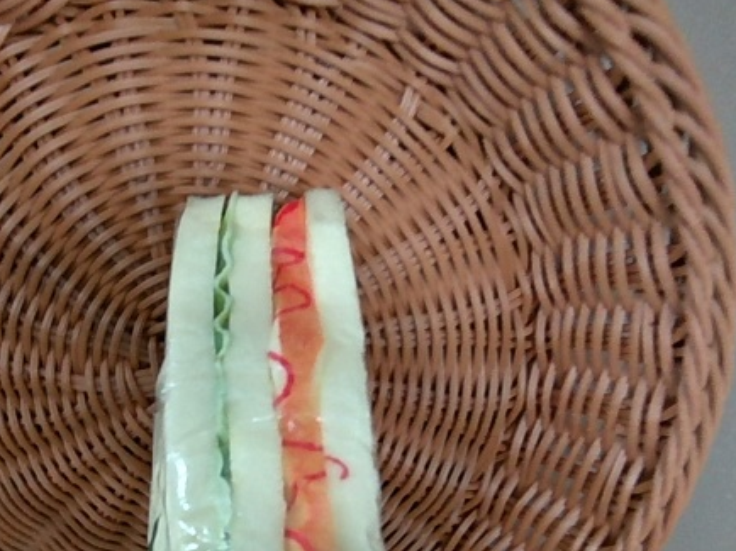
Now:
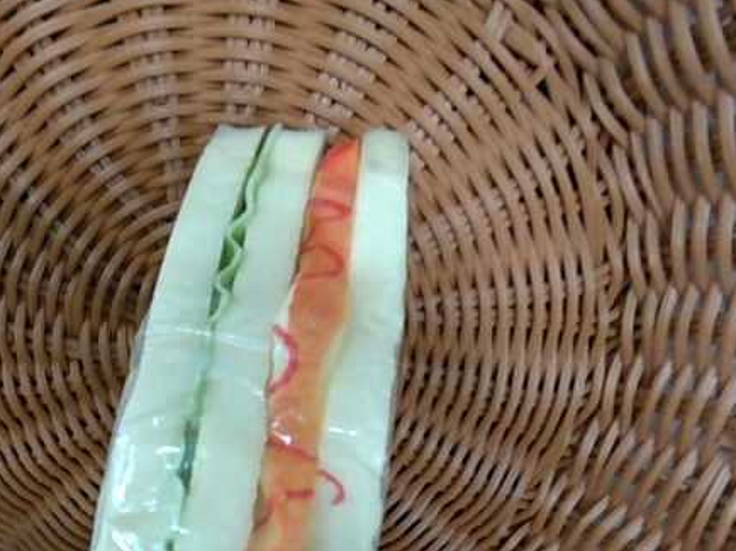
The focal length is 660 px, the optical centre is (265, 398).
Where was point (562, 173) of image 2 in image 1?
[473, 218]
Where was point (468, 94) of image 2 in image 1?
[391, 159]
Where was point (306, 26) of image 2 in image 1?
[256, 114]
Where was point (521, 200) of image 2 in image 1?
[442, 241]
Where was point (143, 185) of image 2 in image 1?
[131, 246]
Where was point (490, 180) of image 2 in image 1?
[415, 226]
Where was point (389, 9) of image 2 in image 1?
[321, 97]
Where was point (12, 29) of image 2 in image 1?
[20, 129]
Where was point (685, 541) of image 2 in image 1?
[597, 514]
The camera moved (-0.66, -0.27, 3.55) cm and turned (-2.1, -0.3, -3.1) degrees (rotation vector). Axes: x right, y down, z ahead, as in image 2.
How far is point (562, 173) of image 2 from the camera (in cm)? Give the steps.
In image 1: (473, 218)
Lens distortion: small
With the camera's turn undone = (473, 218) rotated by (2.1, 0.3, 3.1) degrees = (489, 203)
Disparity in x = 489 - 562 = -73 px
Pixels from centre = 489 - 265 = 224 px
Depth = (focal length * move right - pixels from centre * move ahead) / disparity = (660 * (-0.66) - 224 * 3.55) / (-73) = (-435.6 - 795.2) / (-73) = -1230.8 / (-73) = 16.9 cm
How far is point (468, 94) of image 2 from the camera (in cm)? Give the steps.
In image 1: (391, 159)
Lens distortion: small
With the camera's turn undone = (391, 159) rotated by (2.1, 0.3, 3.1) degrees = (410, 138)
Disparity in x = 410 - 468 = -58 px
Pixels from centre = 410 - 265 = 145 px
Depth = (focal length * move right - pixels from centre * move ahead) / disparity = (660 * (-0.66) - 145 * 3.55) / (-58) = (-435.6 - 514.75) / (-58) = -950.35 / (-58) = 16.4 cm
